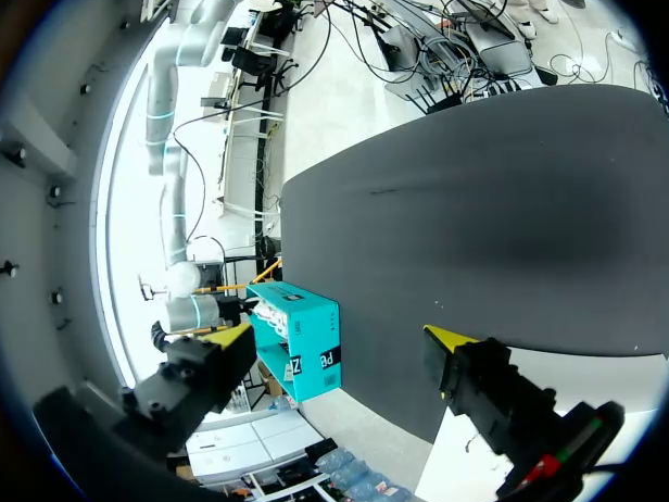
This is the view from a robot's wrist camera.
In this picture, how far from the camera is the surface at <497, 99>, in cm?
23.5 cm
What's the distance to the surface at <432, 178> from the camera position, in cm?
36.6 cm
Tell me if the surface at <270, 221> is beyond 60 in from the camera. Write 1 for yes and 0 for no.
1
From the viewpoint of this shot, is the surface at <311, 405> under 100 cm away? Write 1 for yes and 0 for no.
0
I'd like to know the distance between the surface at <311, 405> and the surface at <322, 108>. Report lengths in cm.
354.4 cm
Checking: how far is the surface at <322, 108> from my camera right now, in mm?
1981 mm
